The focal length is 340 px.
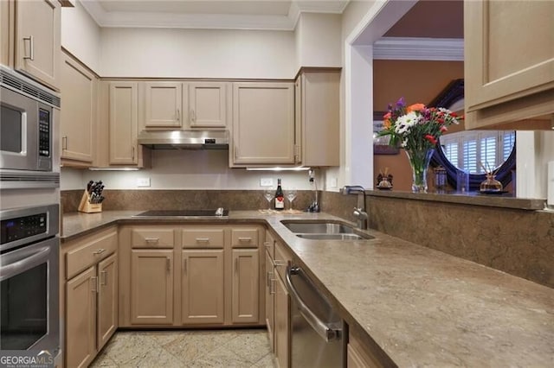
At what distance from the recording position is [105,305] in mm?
2334

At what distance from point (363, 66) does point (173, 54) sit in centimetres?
167

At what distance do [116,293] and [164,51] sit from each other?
2081mm

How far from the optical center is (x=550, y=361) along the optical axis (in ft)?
1.79

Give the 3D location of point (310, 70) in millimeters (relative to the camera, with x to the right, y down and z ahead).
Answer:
(277, -945, 2787)

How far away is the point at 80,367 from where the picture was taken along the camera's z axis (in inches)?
76.2

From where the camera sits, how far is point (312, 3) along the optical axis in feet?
8.88

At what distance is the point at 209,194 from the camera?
3252 millimetres

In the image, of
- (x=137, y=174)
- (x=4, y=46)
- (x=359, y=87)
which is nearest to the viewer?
(x=4, y=46)

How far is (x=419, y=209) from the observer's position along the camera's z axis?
61.9 inches

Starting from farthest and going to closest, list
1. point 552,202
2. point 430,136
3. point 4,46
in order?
point 430,136
point 4,46
point 552,202

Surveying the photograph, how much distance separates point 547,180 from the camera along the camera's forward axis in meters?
0.98

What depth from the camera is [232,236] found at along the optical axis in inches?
105

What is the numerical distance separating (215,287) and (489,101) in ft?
7.61

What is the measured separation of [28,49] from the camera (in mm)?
1404

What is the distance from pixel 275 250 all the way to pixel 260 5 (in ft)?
6.72

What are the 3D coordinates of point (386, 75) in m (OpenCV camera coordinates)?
(1.08, -1.07, 3.32)

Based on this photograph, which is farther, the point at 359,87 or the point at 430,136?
the point at 359,87

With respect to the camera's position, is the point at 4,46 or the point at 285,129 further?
the point at 285,129

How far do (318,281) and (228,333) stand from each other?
6.29 feet

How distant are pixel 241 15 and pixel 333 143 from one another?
1.41m

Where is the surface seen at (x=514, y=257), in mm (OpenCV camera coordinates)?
(742, 231, 1048)

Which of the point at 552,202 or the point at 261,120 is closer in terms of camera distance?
the point at 552,202
